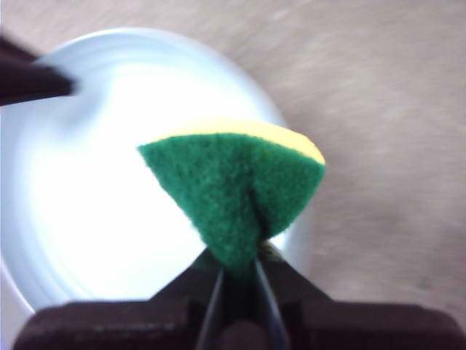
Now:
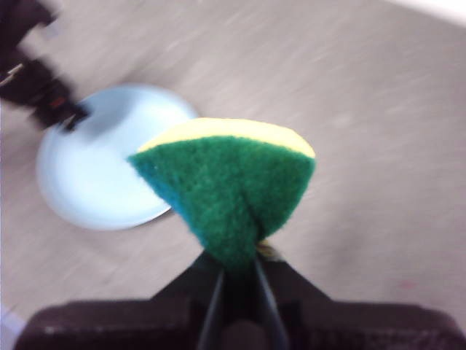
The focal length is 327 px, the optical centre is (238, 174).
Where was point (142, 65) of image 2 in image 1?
[237, 44]
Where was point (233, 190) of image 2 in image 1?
moved
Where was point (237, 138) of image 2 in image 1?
moved
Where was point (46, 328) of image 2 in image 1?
on the gripper
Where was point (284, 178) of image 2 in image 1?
moved
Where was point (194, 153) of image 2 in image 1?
moved
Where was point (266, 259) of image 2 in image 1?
on the gripper
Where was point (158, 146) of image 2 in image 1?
moved
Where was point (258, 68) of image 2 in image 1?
[404, 49]
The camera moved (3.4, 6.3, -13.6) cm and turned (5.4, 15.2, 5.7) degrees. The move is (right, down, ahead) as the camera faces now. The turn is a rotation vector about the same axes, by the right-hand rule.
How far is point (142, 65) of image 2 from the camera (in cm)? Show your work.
In image 1: (237, 44)
Lens distortion: small
With the camera's turn undone = (237, 44) rotated by (-5.4, -15.2, -5.7) degrees = (138, 79)
Disparity in y = 79 - 65 = 14 px
Pixels from centre = 79 - 174 = -95 px
Depth = (focal length * move down - pixels from centre * move ahead) / disparity = (327 * 6.3 - (-95) * (-13.6)) / 14 = (2060.1 - 1292) / 14 = 768.1 / 14 = 54.9 cm
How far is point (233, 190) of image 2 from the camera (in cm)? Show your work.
In image 1: it moved, so can't triangulate
Estimated depth ~ 9.4 cm
